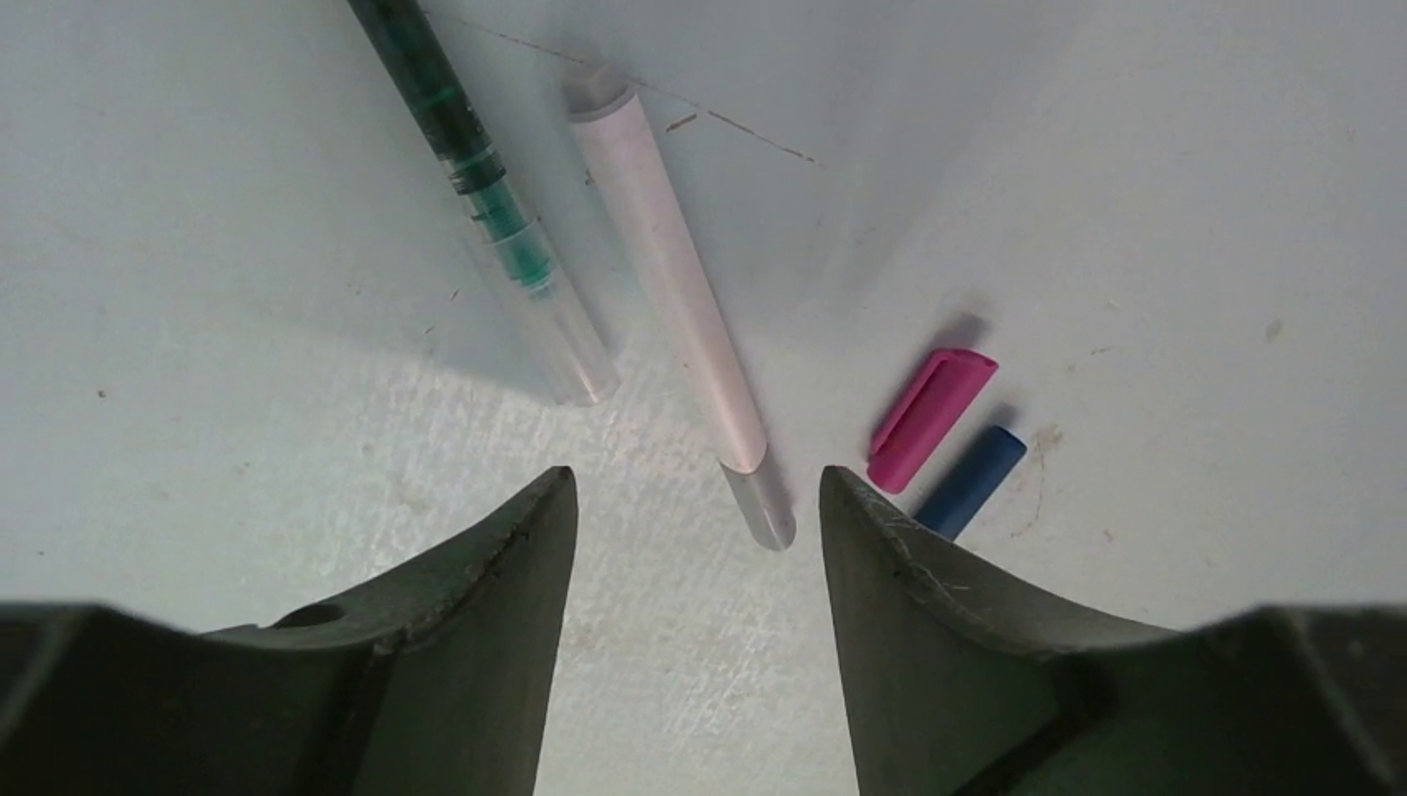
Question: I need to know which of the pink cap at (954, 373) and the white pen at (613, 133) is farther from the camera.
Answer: The pink cap.

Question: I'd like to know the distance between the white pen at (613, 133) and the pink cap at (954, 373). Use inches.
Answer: ~3.8 in

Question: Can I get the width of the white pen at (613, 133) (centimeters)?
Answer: 1.3 cm or so.

